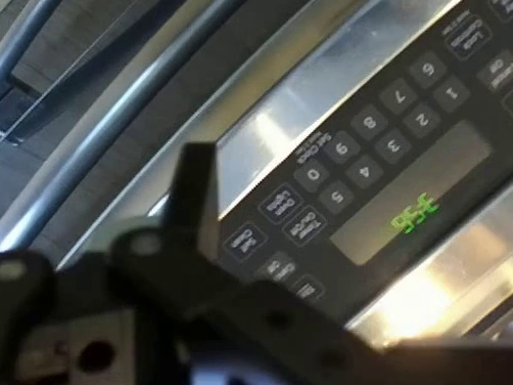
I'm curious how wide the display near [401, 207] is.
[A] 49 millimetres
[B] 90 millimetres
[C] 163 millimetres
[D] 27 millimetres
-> [D]
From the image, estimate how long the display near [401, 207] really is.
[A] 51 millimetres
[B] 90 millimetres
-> [B]
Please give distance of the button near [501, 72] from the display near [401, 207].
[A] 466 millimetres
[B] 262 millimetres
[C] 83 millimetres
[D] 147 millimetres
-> [C]
